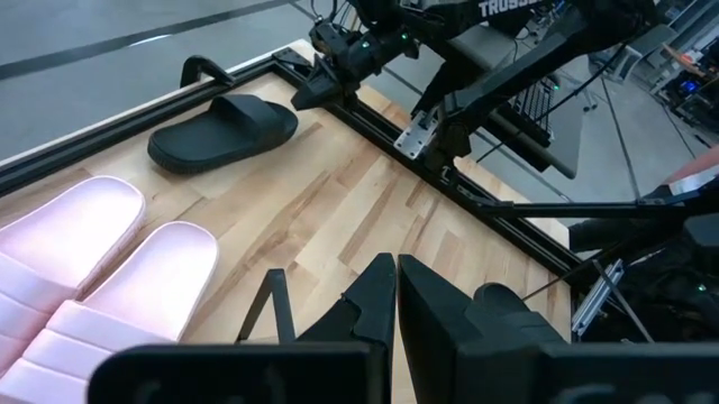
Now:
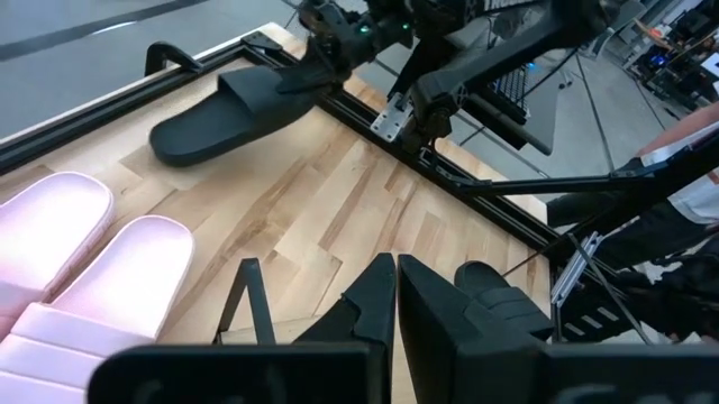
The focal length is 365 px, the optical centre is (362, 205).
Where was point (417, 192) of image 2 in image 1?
[438, 210]
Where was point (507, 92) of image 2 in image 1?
[531, 114]
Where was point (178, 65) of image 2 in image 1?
[211, 78]
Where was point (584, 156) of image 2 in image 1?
[609, 181]
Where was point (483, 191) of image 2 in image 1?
[504, 212]
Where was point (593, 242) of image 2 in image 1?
[618, 270]
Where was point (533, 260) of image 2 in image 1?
[553, 286]
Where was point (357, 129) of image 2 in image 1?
[379, 145]
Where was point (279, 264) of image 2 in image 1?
[299, 275]
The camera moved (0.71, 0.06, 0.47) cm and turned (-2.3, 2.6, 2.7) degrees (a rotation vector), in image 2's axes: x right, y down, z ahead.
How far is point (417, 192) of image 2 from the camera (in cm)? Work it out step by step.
Match in image 1: (438, 210)
Lens distortion: small
Without the rotation = (438, 210) rotated by (2.3, -2.6, -2.7) degrees = (421, 192)
Parallax in x = 421 − 417 = 4 px, too small to triangulate
Depth ≈ 67.6 cm
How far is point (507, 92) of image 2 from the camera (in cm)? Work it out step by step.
Match in image 1: (531, 114)
Lens distortion: small
Without the rotation = (531, 114) rotated by (2.3, -2.6, -2.7) degrees = (508, 93)
Parallax in x = 508 − 507 = 1 px, too small to triangulate
Depth ≈ 90.5 cm
